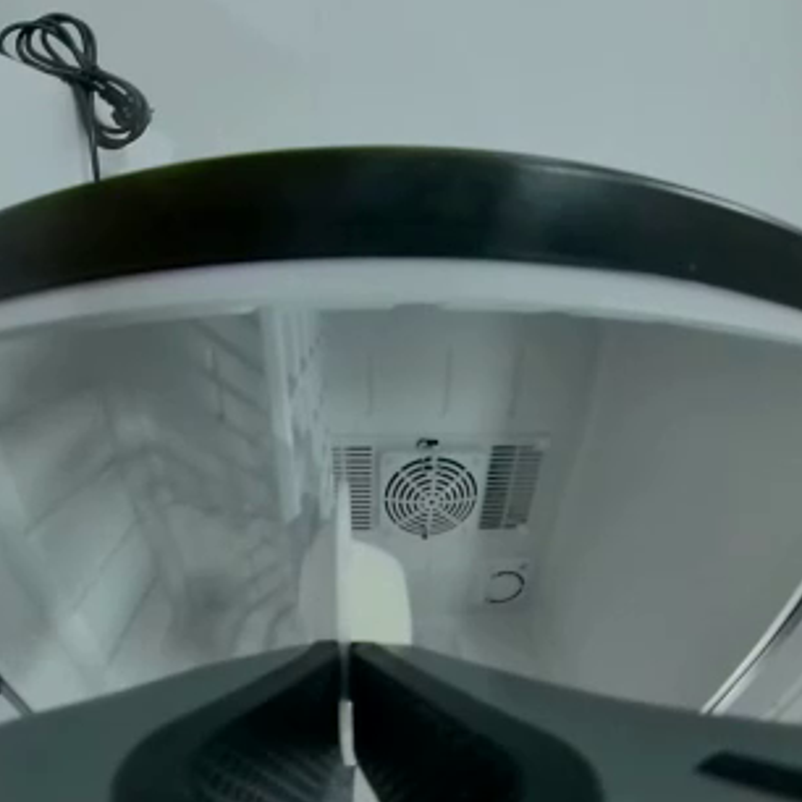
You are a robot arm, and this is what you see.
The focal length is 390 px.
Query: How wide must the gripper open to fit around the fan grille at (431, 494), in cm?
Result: The width of the fan grille at (431, 494) is 8.2 cm.
